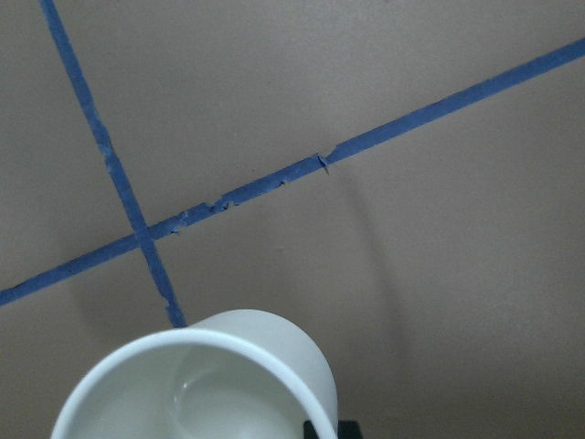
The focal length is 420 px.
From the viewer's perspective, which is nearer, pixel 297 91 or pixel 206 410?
pixel 206 410

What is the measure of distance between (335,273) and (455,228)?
0.078 meters

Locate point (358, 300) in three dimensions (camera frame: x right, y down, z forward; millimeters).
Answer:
(41, 51, 263)

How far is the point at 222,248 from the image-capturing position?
271mm

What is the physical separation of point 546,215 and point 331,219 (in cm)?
12.8

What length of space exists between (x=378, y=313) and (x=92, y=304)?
0.187m

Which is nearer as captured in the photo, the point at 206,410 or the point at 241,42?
the point at 206,410

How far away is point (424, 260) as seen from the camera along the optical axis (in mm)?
260

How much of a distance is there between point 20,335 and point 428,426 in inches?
10.75

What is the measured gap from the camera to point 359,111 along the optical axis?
0.263m

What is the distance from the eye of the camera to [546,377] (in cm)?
25.3

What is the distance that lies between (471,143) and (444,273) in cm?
8.1

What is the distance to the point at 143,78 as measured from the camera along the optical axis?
276 millimetres

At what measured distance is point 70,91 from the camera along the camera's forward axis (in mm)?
280

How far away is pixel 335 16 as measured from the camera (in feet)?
0.865

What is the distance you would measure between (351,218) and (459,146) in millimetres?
78

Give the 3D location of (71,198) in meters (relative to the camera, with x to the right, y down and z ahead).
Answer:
(-0.147, -0.013, 0.281)

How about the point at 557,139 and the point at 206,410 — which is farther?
the point at 557,139

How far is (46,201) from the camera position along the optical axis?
282 millimetres

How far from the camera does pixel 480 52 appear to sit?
0.838 ft

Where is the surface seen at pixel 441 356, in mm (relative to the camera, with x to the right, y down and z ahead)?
(91, 85, 259)
